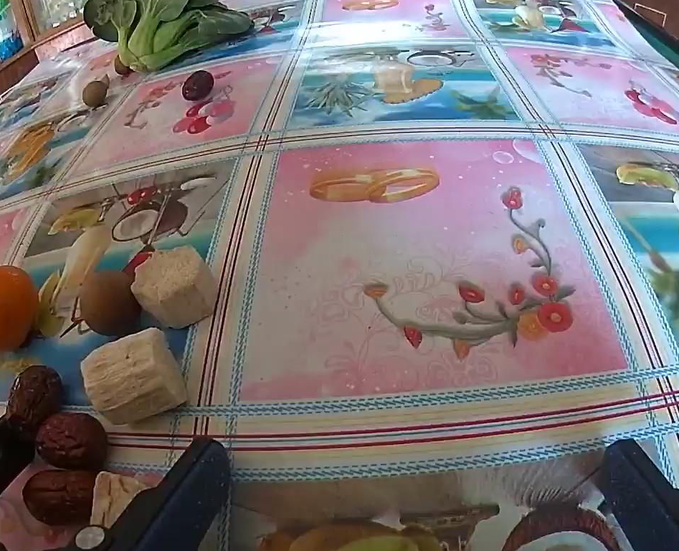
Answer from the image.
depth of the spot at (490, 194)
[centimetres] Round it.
17

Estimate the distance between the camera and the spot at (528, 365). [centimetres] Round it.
12

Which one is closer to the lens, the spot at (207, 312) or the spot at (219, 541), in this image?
spot at (219, 541)

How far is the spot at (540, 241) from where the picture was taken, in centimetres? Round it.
15

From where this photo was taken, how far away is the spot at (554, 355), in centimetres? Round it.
12

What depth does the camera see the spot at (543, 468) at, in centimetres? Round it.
10

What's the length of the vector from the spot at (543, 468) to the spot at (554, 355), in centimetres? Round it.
4

